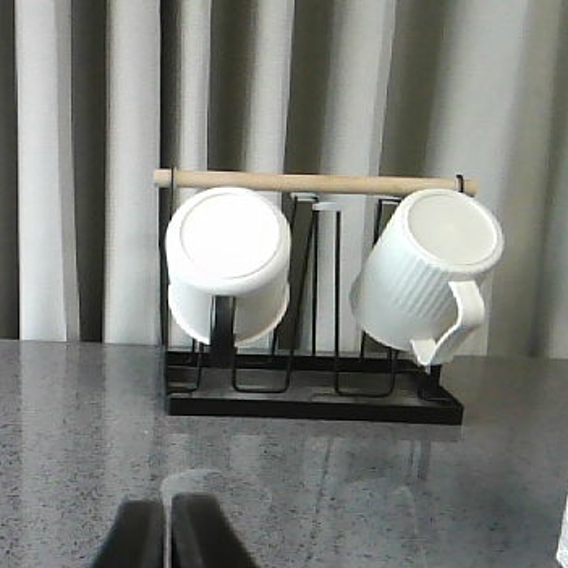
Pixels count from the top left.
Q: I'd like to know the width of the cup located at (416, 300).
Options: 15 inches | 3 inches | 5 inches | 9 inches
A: 3 inches
